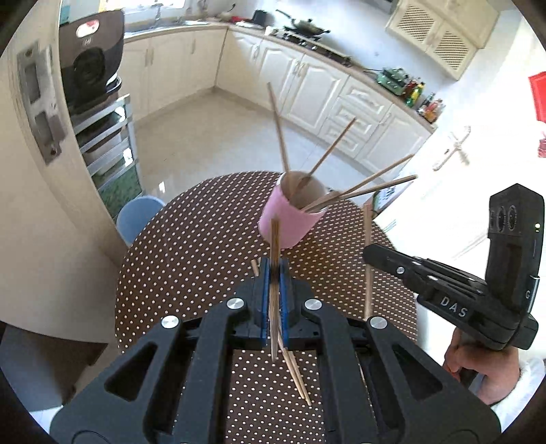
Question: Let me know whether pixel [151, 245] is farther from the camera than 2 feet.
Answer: Nope.

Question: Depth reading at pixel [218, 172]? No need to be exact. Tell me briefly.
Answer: Around 4 feet.

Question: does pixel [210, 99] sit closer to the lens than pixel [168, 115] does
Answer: Nope.

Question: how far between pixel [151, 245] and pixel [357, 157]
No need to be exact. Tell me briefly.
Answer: The distance is about 6 feet.

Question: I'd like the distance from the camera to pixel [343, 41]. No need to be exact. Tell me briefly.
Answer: I'd say 5 feet.

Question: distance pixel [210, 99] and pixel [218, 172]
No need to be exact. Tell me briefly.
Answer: Close to 3 feet.

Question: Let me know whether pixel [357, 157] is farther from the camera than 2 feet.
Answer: Yep.

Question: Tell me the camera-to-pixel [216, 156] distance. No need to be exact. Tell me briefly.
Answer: Maybe 5 feet.

